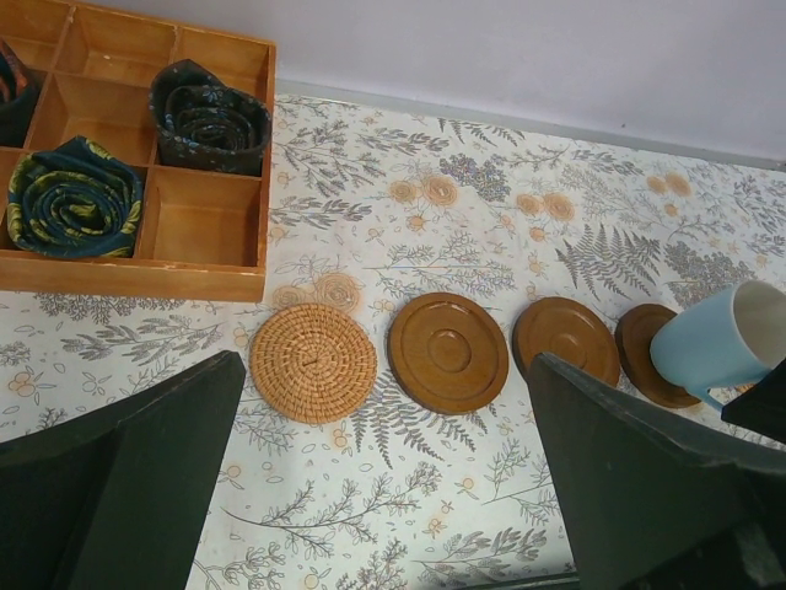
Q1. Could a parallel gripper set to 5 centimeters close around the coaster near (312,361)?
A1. Nope.

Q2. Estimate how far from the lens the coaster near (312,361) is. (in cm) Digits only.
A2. 37.6

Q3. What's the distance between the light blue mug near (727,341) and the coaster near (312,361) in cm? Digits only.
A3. 34.0

